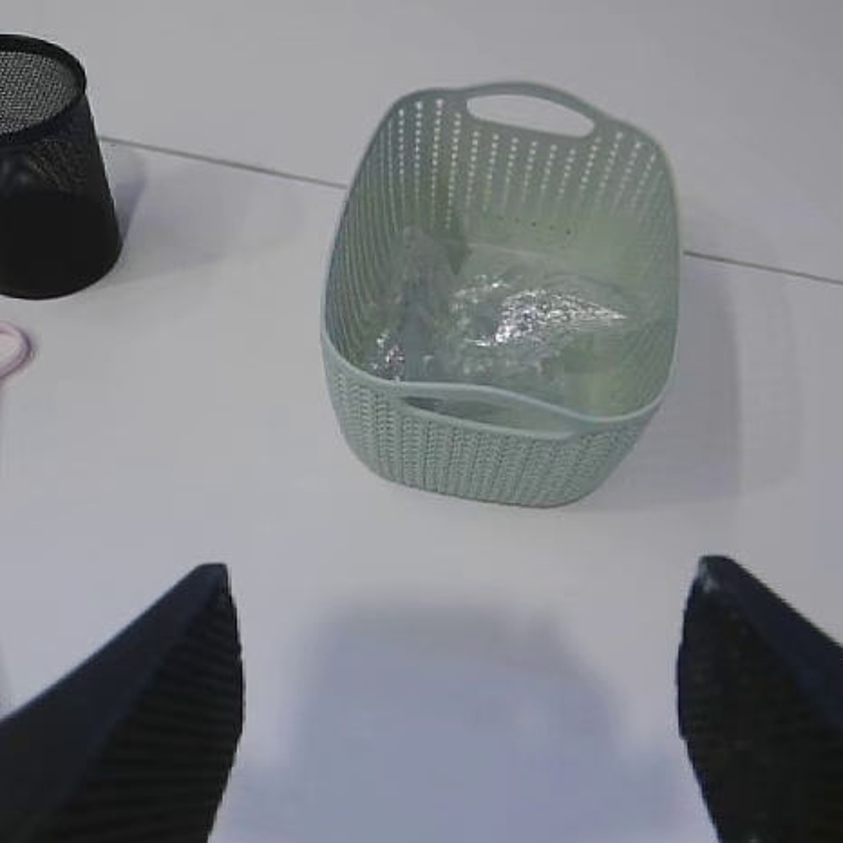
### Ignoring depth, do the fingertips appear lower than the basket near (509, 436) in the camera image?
Yes.

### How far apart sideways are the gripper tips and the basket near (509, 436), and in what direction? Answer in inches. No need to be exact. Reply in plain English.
The left/right displacement of the basket near (509, 436) relative to the tool tip is 1 inch to the right.

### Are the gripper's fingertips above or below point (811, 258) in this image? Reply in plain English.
The gripper's fingertips appear below point (811, 258) in the image.

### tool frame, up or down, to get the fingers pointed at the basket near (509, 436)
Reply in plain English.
In the tool frame, pointing straight at the basket near (509, 436) requires the gripper to move down.

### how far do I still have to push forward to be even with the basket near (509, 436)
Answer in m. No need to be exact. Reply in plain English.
The axial distance from the jaws to the basket near (509, 436) is 0.22 metres.

